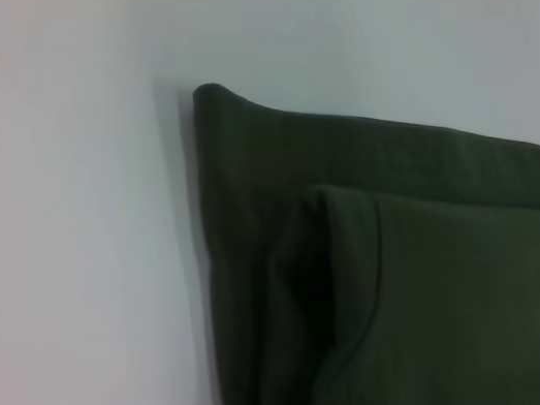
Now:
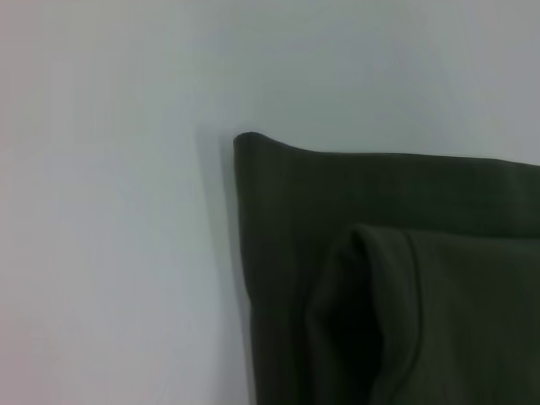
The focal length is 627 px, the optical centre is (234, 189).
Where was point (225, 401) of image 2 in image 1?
[184, 360]
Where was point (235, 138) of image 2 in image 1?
[195, 90]
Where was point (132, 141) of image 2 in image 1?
[85, 86]
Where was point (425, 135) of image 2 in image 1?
[381, 101]
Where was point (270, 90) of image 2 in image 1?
[228, 44]
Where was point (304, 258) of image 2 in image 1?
[264, 216]
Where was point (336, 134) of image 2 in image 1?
[295, 94]
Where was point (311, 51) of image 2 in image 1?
[269, 8]
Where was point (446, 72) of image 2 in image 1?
[400, 40]
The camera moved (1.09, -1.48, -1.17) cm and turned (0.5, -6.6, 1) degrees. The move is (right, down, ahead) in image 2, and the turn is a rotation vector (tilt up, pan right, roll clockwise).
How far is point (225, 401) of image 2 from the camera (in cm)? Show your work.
Same point in image 1: (184, 360)
Lens distortion: small
Corrected for the turn = (184, 360) rotated by (-0.5, 6.6, -1) degrees = (259, 366)
Shift in y = 366 − 401 = -35 px
Pixels from centre = 366 − 189 = 177 px
Depth = (focal length × move down − pixels from centre × move ahead) ÷ shift = (627 × (-1.48) − 177 × (-1.17)) ÷ (-35) = (-927.96 − (-207.09)) ÷ (-35) = -720.87 ÷ (-35) = 20.6 cm
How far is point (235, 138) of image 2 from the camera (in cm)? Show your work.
Same point in image 1: (195, 90)
Lens distortion: small
Corrected for the turn = (195, 90) rotated by (-0.5, 6.6, -1) degrees = (266, 96)
Shift in y = 96 − 138 = -42 px
Pixels from centre = 96 − 189 = -93 px
Depth = (focal length × move down − pixels from centre × move ahead) ÷ shift = (627 × (-1.48) − (-93) × (-1.17)) ÷ (-42) = (-927.96 − 108.81) ÷ (-42) = -1036.77 ÷ (-42) = 24.7 cm
